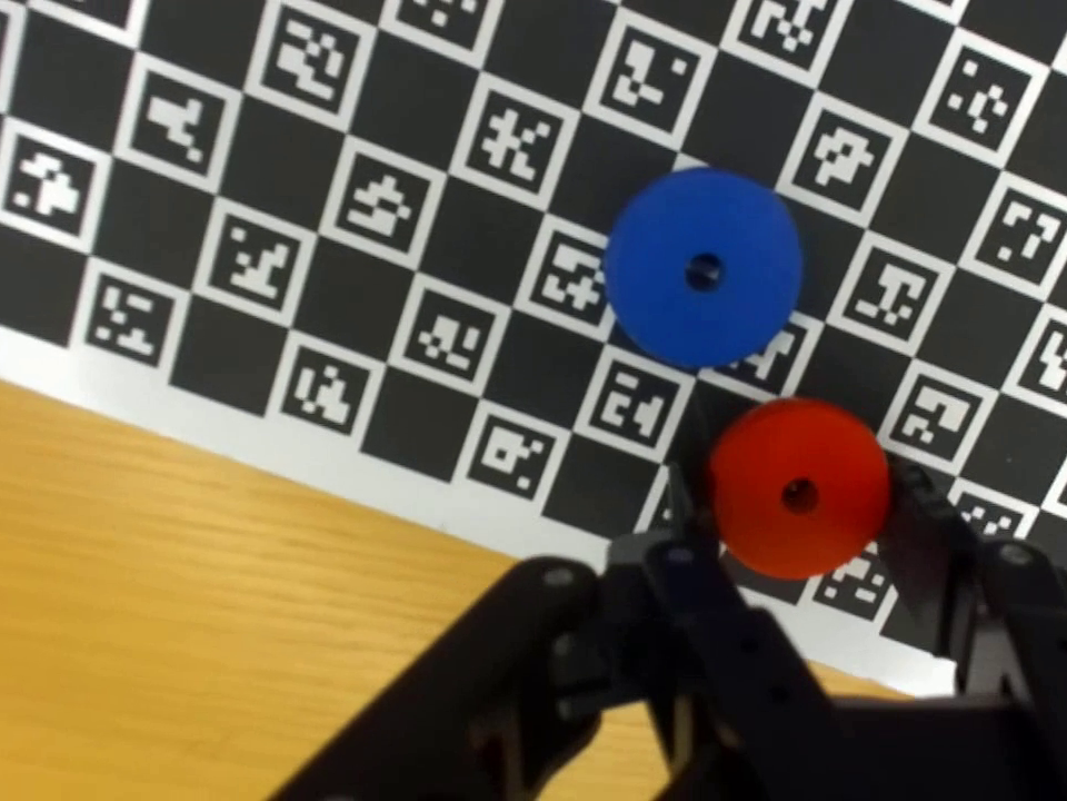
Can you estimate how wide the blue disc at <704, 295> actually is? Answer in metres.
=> roughly 0.037 m
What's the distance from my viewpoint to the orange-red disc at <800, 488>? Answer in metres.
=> roughly 0.169 m
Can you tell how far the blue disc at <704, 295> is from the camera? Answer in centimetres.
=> roughly 15.4 cm
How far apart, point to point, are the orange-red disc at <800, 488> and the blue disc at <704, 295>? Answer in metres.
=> roughly 0.046 m
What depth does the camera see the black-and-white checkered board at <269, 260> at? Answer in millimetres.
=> roughly 162 mm
